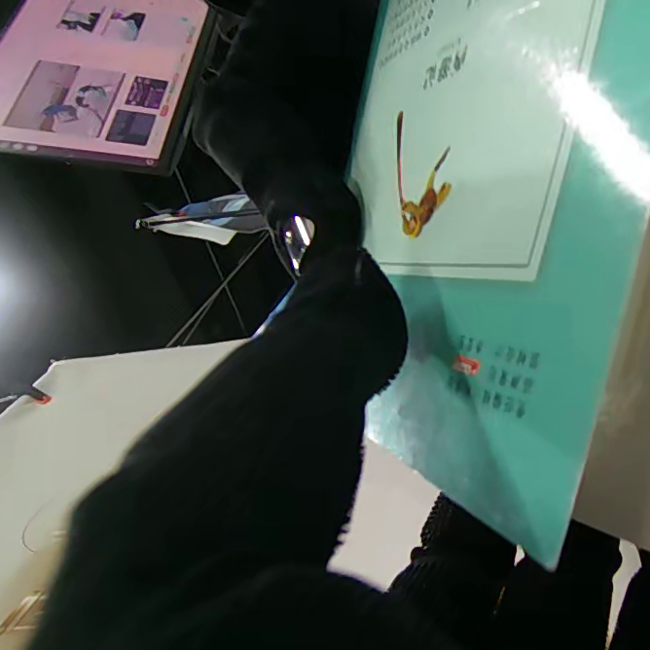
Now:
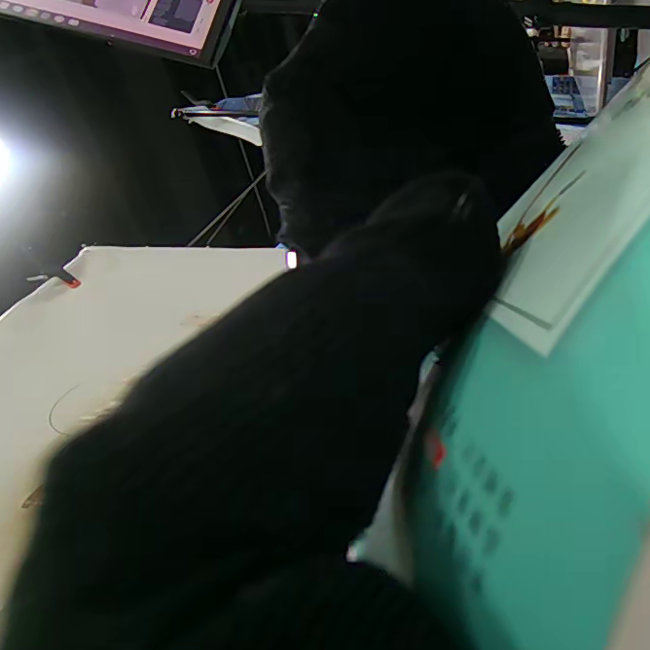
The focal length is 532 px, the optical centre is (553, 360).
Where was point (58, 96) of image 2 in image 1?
[23, 221]
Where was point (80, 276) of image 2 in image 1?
[50, 392]
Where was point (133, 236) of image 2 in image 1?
[105, 348]
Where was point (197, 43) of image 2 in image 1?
[153, 153]
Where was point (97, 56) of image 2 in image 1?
[61, 179]
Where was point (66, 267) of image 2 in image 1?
[36, 384]
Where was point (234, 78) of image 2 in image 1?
[197, 187]
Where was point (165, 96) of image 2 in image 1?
[129, 209]
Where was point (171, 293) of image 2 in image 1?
[144, 395]
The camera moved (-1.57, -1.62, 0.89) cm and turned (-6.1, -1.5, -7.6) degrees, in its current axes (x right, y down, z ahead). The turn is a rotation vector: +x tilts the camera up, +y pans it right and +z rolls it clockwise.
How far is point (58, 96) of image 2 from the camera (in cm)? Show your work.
In image 1: (23, 221)
Lens distortion: too large to triangulate
Depth: about 258.0 cm
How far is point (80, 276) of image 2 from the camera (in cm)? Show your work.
In image 1: (50, 392)
Lens distortion: too large to triangulate
Depth: about 106.0 cm
